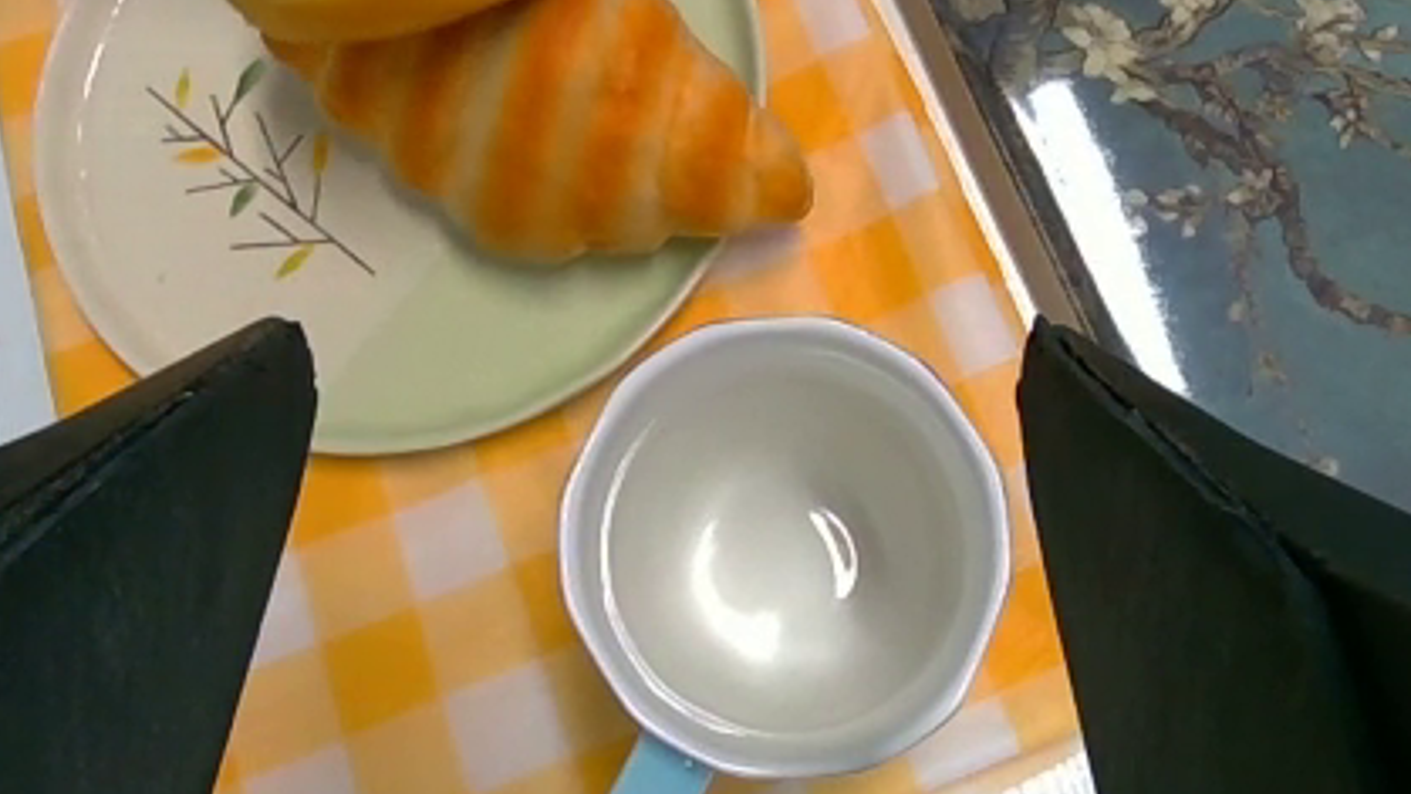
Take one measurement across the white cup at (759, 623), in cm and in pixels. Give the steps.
Physical span ≈ 7.5 cm
Endpoints: (579, 626), (994, 621)
Span in pixels = √((994 − 579)² + (626 − 621)²) = 415 px
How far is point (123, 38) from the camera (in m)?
0.396
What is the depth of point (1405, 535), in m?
0.090
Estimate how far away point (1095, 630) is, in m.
0.124
